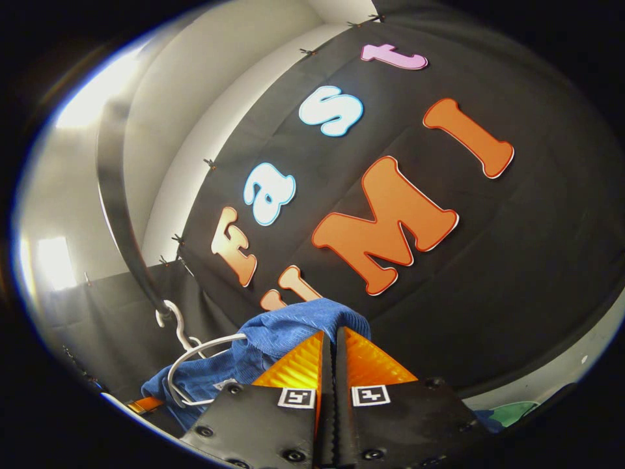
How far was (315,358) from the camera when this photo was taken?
9.8cm

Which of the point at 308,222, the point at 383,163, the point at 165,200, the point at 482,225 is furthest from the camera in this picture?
the point at 165,200

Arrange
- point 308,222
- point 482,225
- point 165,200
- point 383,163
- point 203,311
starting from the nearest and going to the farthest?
point 482,225, point 383,163, point 308,222, point 203,311, point 165,200

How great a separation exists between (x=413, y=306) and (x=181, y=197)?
1.358 meters

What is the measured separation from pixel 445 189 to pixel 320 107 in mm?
581

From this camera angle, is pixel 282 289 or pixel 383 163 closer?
pixel 383 163

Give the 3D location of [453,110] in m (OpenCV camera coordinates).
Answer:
(0.436, -0.460, 0.434)

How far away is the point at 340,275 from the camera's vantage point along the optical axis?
0.667m

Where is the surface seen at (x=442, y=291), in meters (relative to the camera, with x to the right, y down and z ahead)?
(0.385, 0.193, 0.512)

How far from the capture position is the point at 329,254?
68.4 cm

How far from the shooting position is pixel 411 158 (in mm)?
539

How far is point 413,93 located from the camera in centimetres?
48.9

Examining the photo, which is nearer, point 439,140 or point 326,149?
point 439,140

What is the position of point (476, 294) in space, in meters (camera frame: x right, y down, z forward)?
(0.491, 0.206, 0.461)

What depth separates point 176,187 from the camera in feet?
3.705

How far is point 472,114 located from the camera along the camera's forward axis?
1.317 feet

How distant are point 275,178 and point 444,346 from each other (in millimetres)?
952

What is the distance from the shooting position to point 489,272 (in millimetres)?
440

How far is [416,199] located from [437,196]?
0.213 ft

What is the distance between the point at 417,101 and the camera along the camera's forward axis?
0.491 metres

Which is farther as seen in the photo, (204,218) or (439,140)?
(204,218)

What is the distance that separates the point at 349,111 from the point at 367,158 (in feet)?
0.779

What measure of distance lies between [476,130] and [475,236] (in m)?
0.380
